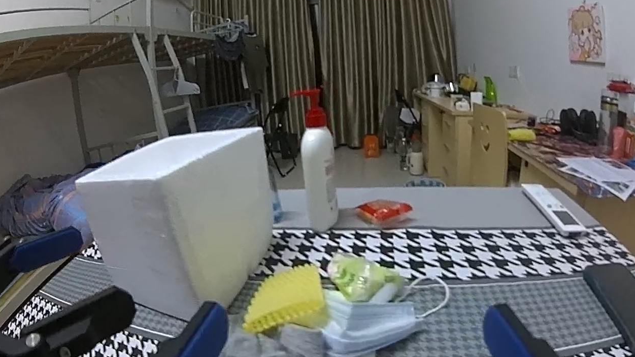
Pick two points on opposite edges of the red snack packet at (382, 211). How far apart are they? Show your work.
True span ≈ 7.8 cm
Edges: (359, 216), (410, 206)
Span in pixels = √((410 - 359)² + (216 - 206)²) = 52 px
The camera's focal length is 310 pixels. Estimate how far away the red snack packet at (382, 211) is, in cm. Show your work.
Distance from the camera = focal length × true span / span in pixels = 310 × 7.8 / 52 = 46.5 cm
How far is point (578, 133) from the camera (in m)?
1.001
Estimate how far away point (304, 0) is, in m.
3.129
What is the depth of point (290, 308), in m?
0.230
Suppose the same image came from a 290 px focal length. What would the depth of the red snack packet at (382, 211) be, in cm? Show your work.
Distance from the camera = focal length × true span / span in pixels = 290 × 7.8 / 52 = 43.5 cm
